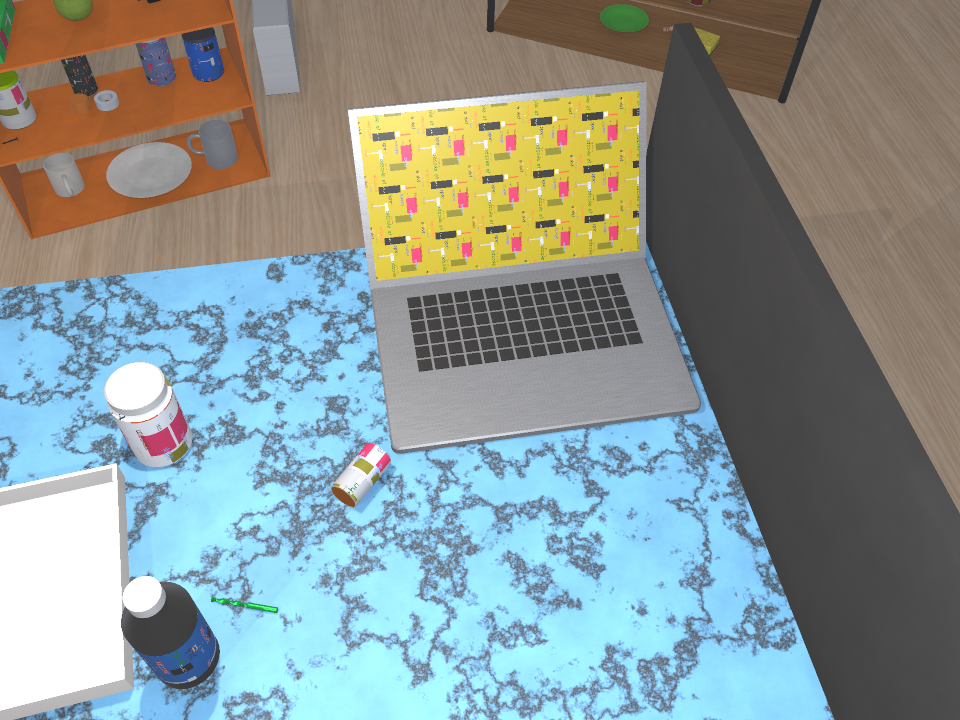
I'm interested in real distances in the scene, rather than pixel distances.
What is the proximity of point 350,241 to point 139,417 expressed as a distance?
1269 millimetres

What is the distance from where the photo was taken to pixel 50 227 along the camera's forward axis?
2.099m

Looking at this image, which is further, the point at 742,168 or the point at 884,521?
the point at 742,168

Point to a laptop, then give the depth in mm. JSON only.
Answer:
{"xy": [514, 266], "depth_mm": 1108}

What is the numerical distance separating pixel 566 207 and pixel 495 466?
338mm

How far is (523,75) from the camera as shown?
2.494 metres

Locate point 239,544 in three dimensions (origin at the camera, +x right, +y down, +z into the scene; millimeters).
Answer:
(-241, 185, 898)

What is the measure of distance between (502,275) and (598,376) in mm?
186

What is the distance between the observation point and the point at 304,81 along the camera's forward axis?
8.068ft

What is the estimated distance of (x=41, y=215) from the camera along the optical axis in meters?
2.122

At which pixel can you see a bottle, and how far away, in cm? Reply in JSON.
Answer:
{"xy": [169, 632], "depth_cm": 73.0}

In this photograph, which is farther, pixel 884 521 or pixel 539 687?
pixel 539 687

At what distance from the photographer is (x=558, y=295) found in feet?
3.569

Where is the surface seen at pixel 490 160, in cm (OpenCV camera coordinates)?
(1.2, -23.4, 105.1)

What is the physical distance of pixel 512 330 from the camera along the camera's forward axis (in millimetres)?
1054

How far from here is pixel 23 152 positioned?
1.937m

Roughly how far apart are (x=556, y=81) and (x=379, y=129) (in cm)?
158.2

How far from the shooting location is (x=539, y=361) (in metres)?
1.028

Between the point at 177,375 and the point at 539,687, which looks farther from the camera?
the point at 177,375
